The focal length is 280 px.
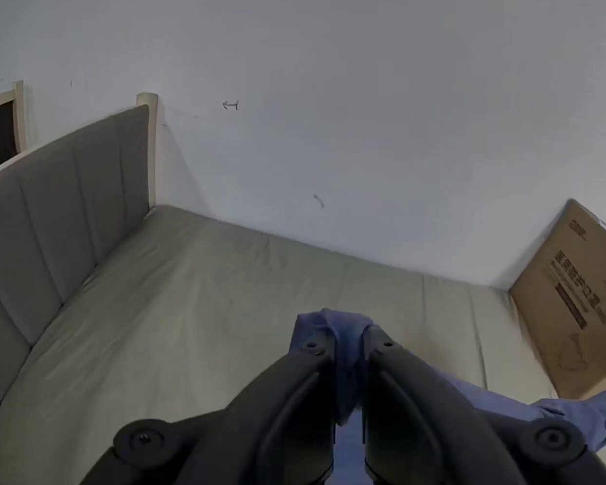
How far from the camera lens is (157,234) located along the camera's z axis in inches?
31.85

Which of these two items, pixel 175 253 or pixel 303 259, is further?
pixel 303 259

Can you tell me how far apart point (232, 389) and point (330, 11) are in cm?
90.7

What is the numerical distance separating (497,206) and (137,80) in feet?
4.19

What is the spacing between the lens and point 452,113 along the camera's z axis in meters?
0.64

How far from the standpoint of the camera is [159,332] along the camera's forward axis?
22.29 inches

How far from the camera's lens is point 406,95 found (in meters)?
0.64

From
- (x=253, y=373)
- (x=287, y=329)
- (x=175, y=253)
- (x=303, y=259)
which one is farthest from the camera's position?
(x=303, y=259)

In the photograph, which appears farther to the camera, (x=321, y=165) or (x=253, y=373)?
(x=321, y=165)

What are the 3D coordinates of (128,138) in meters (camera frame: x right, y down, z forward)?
(-0.509, -0.275, 0.660)

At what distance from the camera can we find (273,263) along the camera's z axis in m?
0.84

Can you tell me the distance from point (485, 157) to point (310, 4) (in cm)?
68.3

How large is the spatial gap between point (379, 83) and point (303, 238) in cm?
55.3

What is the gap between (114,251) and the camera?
2.326 ft

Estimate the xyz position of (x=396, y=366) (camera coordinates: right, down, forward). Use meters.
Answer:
(0.028, 0.040, 0.079)

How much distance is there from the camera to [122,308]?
580 mm

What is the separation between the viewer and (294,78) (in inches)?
25.95

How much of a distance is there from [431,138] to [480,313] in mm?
642

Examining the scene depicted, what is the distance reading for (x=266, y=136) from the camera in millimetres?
767

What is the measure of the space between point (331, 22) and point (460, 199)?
66.9 cm

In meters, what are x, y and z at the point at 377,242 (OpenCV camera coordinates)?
(0.255, 0.000, 0.926)

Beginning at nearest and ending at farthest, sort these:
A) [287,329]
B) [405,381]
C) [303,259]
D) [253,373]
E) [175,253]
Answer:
[405,381]
[253,373]
[287,329]
[175,253]
[303,259]

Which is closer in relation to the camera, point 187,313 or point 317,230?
point 187,313
